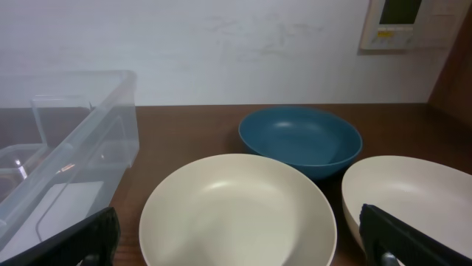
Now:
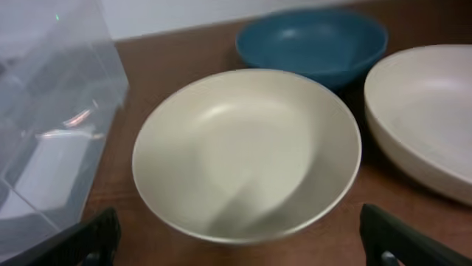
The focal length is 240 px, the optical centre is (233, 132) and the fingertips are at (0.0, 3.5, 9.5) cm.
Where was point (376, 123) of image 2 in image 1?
[348, 214]
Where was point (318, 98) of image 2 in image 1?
[303, 187]
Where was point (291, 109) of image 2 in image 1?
[281, 193]
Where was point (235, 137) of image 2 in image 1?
[231, 212]
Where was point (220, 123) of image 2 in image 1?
[218, 197]
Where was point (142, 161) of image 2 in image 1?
[149, 221]
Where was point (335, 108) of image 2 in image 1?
[317, 197]
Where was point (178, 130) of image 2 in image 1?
[182, 197]
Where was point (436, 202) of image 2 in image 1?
out of view
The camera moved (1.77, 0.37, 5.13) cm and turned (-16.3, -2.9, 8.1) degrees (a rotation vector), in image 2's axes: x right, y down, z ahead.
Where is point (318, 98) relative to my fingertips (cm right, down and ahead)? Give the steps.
In image 1: (303, 187)
Lens distortion: small
Corrected for the turn = (303, 187) rotated by (16.3, 2.9, -8.1) degrees = (317, 107)
Parallax in y = 107 - 98 = 9 px, too small to triangulate
Depth by eye: about 25.0 cm
Right of the camera = (x - centre x) * depth / focal length = (318 - 233) * 25.0 / 240 = 8.9 cm
Down from the camera = (y - centre y) * depth / focal length = (98 - 132) * 25.0 / 240 = -3.5 cm
Offset = (right, down, depth) - fingertips = (8.9, -3.5, 25.0) - (0.0, 3.5, 9.5) = (8.9, -7.0, 15.5) cm
Between the fingers? no
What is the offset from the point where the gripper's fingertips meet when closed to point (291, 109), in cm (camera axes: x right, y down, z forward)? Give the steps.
In image 1: (281, 193)
Lens distortion: small
Corrected for the turn = (281, 193) rotated by (16.3, 2.9, -8.1) degrees = (296, 116)
Parallax in y = 116 - 109 = 7 px, too small to triangulate
Depth by eye: about 27.7 cm
Right of the camera = (x - centre x) * depth / focal length = (291 - 233) * 27.7 / 240 = 6.7 cm
Down from the camera = (y - centre y) * depth / focal length = (109 - 132) * 27.7 / 240 = -2.7 cm
Offset = (right, down, depth) - fingertips = (6.7, -2.7, 27.7) - (0.0, 3.5, 9.5) = (6.7, -6.2, 18.2) cm
Between the fingers? no
